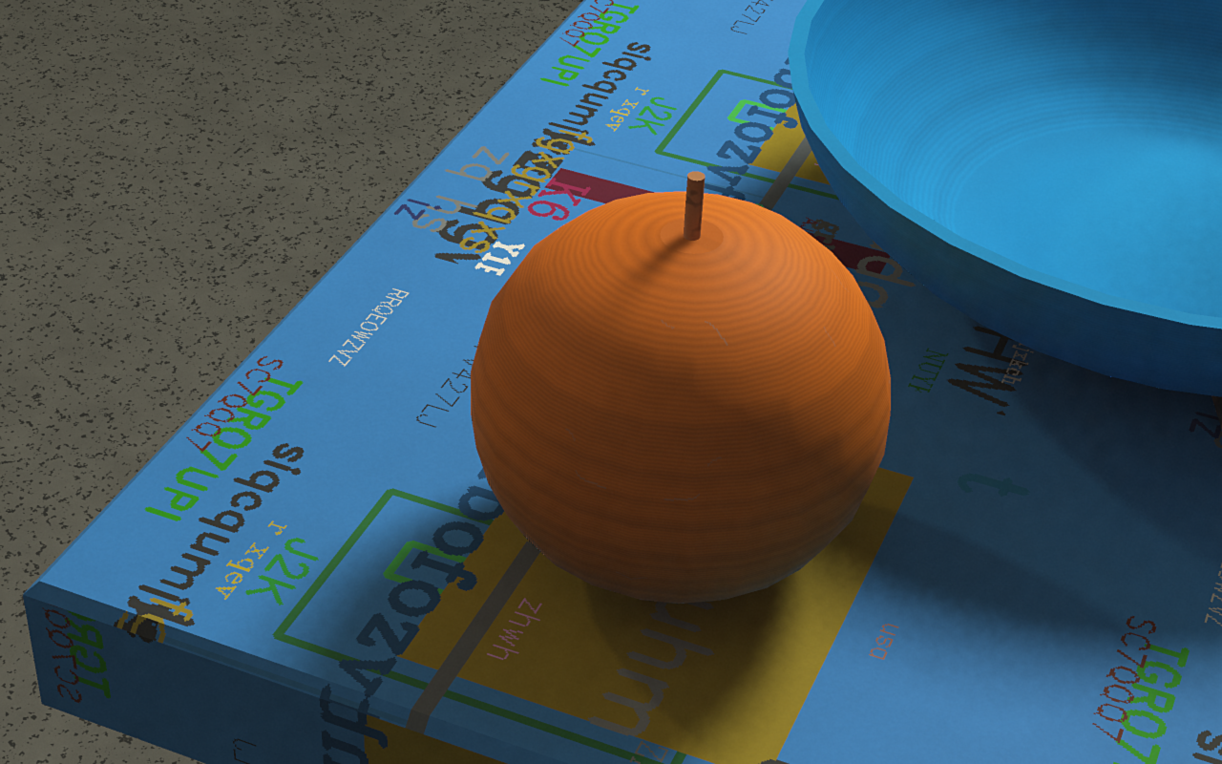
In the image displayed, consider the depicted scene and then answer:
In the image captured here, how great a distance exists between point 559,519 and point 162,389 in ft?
4.13

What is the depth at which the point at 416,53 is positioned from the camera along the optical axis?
1.93 metres

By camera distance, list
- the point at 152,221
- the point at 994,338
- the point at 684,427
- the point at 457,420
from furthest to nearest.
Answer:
1. the point at 152,221
2. the point at 994,338
3. the point at 457,420
4. the point at 684,427

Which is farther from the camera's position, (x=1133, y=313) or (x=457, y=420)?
(x=457, y=420)

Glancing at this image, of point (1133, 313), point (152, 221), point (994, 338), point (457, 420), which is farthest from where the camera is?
point (152, 221)

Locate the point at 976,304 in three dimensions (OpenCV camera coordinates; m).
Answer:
(0.060, -0.013, 0.356)

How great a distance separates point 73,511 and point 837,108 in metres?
1.10

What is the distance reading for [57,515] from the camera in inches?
55.97

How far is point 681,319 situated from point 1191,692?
0.10 metres

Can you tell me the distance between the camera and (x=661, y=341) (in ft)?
0.98

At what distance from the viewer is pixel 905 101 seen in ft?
1.41

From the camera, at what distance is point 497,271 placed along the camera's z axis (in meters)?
0.41

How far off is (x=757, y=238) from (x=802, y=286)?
0.01 m

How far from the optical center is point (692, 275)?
306mm

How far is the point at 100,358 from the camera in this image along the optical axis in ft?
5.11

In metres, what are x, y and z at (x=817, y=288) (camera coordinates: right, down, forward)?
(0.030, -0.013, 0.311)

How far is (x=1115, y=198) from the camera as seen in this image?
42.3cm

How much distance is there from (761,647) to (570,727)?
3.4 cm

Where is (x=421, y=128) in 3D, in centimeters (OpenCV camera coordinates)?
(-16.0, -21.4, 182.5)

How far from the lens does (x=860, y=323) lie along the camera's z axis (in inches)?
12.39

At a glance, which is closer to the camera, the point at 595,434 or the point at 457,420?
the point at 595,434

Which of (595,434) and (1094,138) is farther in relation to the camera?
(1094,138)

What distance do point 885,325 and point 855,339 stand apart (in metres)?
0.09
